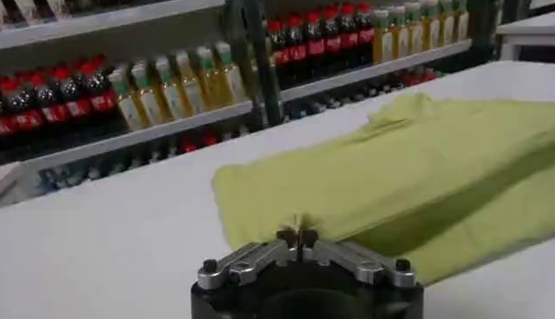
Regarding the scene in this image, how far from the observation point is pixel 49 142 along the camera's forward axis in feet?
3.10

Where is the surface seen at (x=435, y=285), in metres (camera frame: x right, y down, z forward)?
(0.121, 0.097, 0.219)

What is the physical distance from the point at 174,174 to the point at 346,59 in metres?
0.90

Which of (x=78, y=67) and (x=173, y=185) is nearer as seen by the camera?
(x=173, y=185)

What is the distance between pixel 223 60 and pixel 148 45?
0.39 m

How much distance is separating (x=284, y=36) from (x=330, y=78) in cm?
23.1

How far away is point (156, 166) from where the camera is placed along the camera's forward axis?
20.60 inches

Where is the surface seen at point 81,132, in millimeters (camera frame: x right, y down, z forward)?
(-649, -91, 964)

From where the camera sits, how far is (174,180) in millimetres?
461

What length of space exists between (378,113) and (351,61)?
70.6 centimetres

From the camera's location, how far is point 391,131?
1.514ft

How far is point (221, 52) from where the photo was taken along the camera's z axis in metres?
1.01

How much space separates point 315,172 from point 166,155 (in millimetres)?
905

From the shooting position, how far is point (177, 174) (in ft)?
1.57

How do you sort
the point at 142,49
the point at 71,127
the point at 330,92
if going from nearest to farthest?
the point at 71,127, the point at 142,49, the point at 330,92

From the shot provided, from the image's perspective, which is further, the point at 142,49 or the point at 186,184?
the point at 142,49

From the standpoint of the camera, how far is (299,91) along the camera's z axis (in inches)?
43.31

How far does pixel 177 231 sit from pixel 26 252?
0.20m

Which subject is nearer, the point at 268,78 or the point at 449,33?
the point at 268,78

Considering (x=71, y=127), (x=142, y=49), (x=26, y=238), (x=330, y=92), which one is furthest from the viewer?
(x=330, y=92)

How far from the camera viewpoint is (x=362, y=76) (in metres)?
1.16

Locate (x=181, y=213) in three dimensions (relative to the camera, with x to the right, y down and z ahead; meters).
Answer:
(-0.124, 0.069, 0.375)

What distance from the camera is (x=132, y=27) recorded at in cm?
114.5
